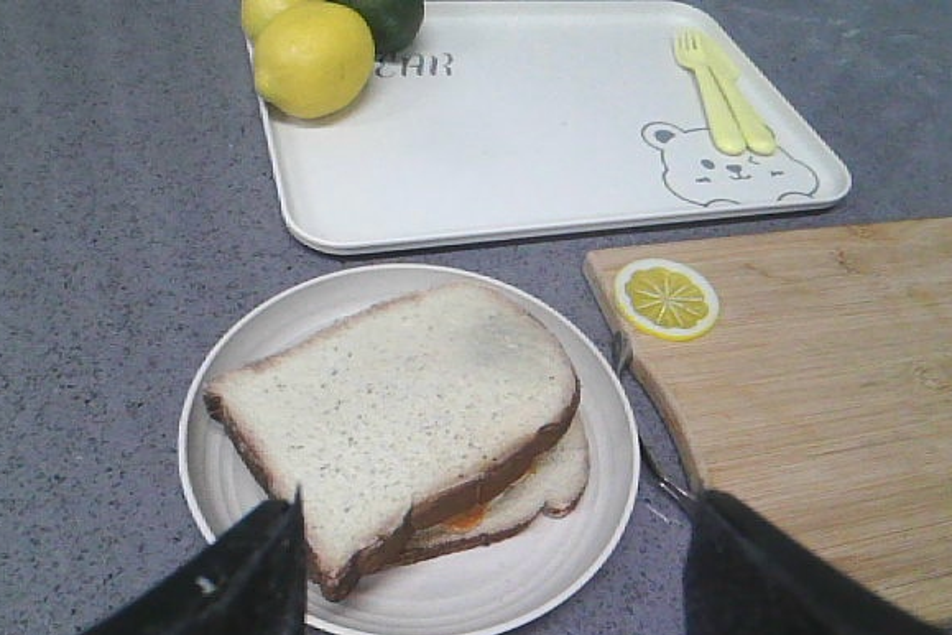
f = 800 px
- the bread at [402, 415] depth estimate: 0.328 metres
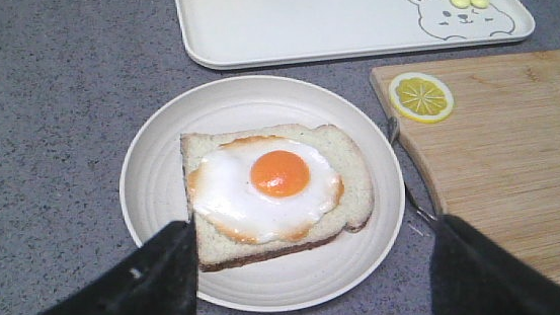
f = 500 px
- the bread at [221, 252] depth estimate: 0.318 metres
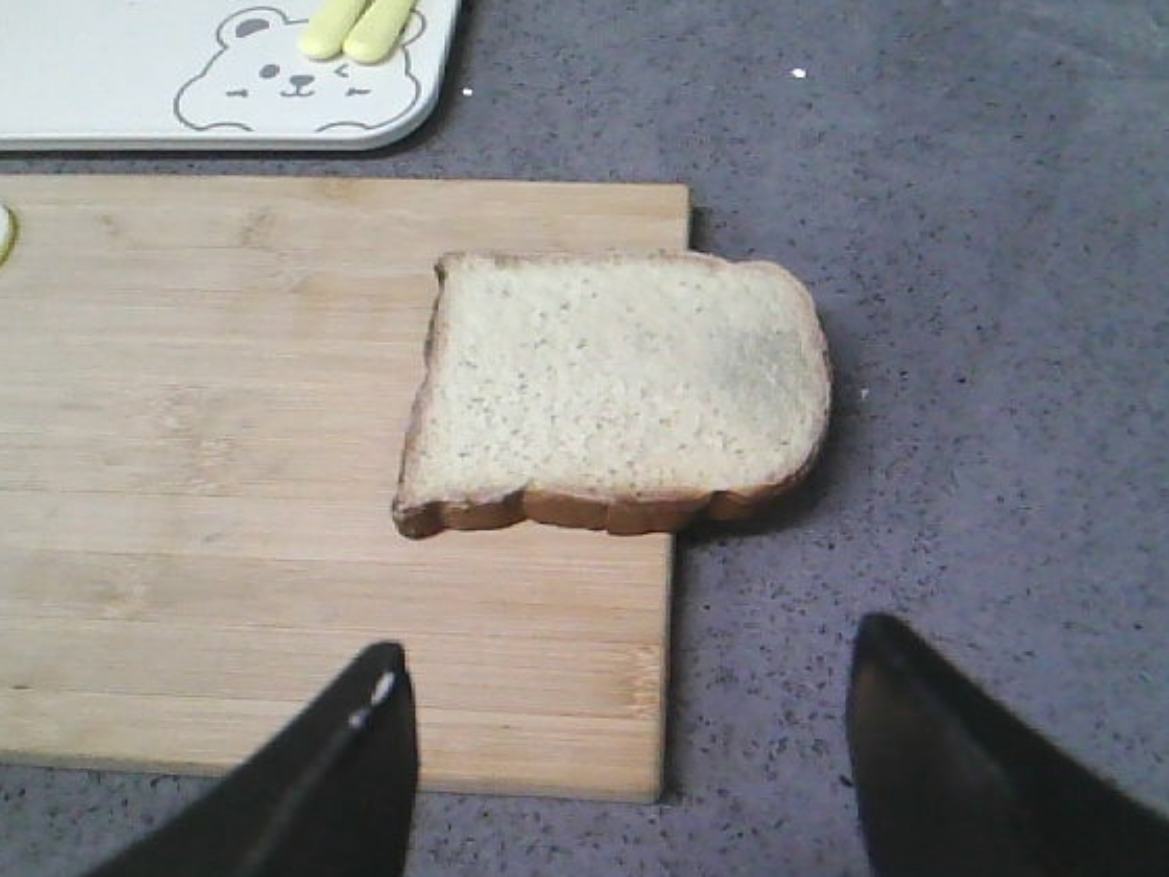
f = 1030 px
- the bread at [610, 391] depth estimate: 0.339 metres
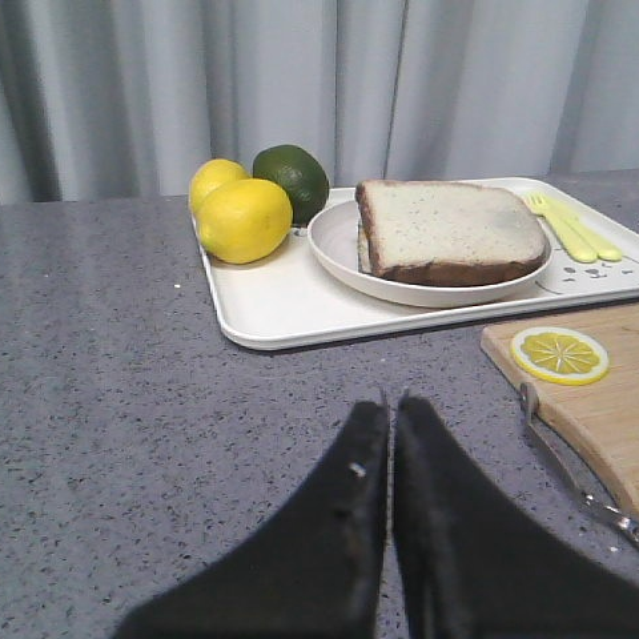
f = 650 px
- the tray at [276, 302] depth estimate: 0.475 metres
